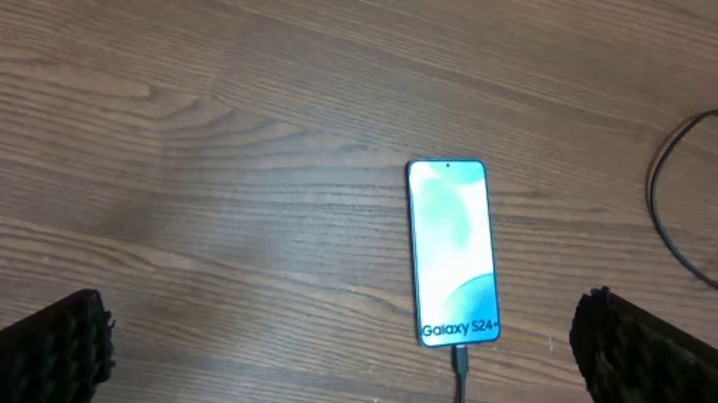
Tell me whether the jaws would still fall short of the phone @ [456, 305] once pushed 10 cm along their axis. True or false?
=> True.
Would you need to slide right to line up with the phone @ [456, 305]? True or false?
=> True.
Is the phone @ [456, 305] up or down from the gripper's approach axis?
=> Down.
